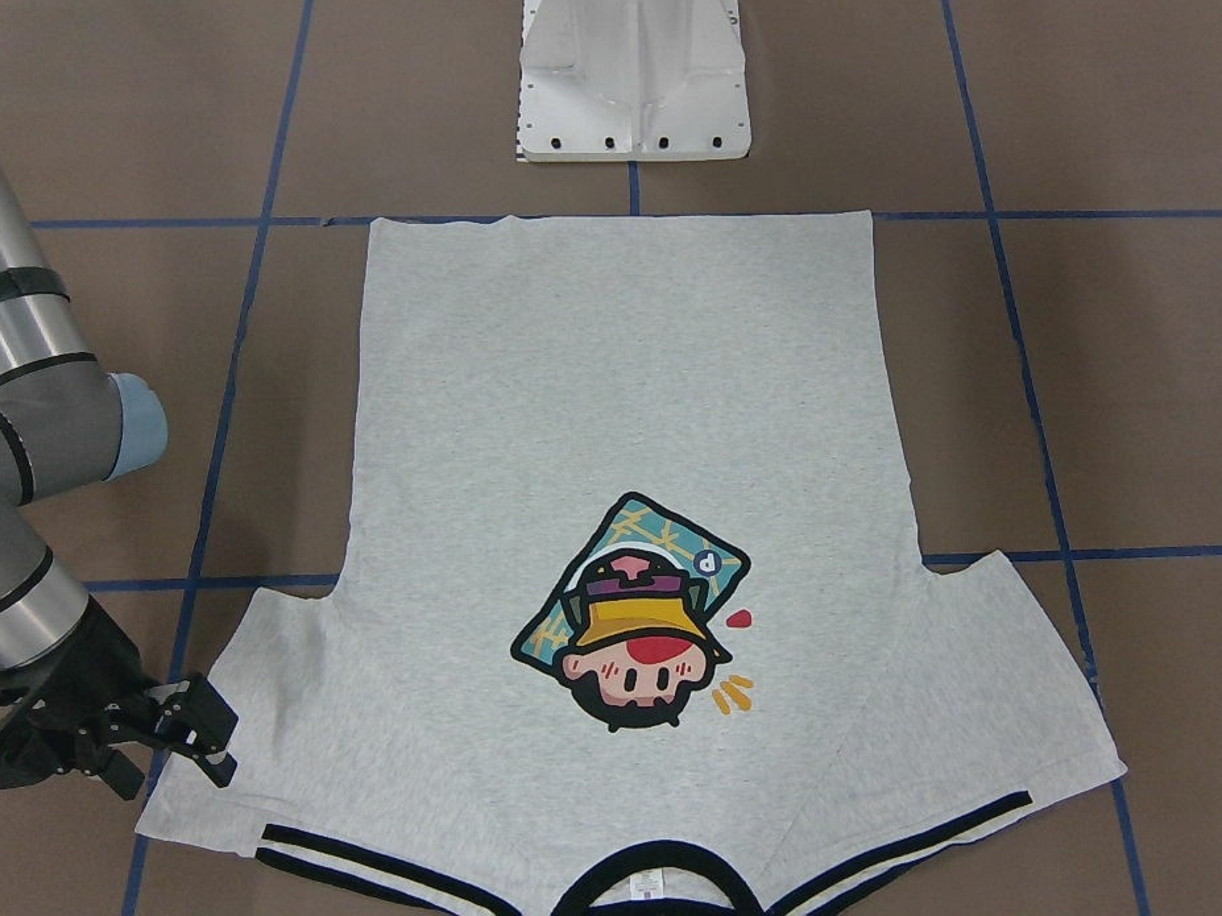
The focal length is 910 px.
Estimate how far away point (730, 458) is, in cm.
88.0
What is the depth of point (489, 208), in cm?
100.4
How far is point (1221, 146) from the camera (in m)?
1.08
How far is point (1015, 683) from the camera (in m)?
0.81
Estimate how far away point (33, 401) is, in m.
0.65
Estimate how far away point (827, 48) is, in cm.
112.3
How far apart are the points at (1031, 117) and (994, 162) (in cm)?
8.5
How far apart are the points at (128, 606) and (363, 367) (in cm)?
29.6
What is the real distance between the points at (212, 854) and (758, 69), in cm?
97.6
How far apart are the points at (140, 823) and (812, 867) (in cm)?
53.5
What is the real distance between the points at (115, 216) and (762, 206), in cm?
69.5
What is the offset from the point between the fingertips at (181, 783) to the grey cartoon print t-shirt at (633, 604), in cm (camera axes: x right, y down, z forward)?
33.6, -11.6, 12.0
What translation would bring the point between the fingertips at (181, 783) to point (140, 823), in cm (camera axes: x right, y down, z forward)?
-4.7, 4.1, 2.6
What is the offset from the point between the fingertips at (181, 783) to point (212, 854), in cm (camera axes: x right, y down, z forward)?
1.0, 6.6, 2.6
